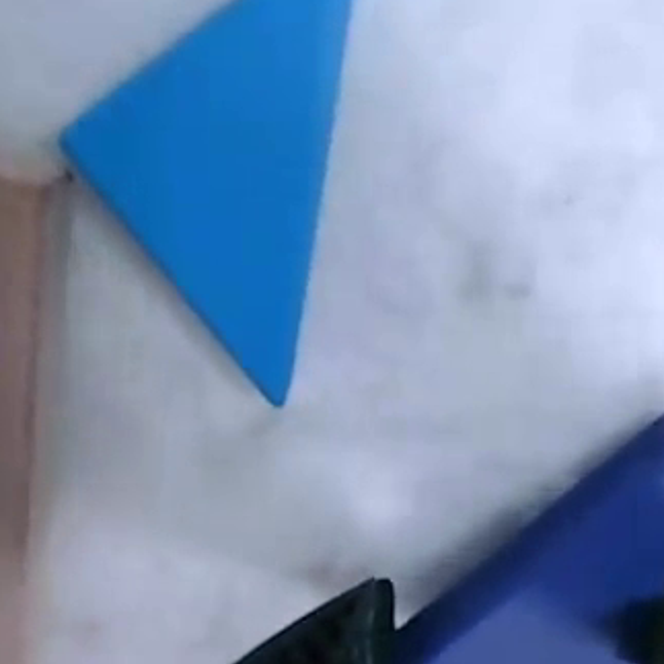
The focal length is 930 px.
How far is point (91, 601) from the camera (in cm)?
13.8
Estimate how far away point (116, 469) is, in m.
0.125
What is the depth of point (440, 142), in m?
0.096
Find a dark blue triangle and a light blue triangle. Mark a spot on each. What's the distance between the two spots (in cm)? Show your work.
Dark blue triangle: at (525, 652), depth ≈ 11.8 cm
Light blue triangle: at (204, 153), depth ≈ 9.2 cm
Gap across the image ≈ 6.4 cm
Depth gap = 11.8 - 9.2 = 2.6 cm
Distance = √(gap across the image² + depth gap²) = √(6.4² + 2.6²) = 6.9 cm
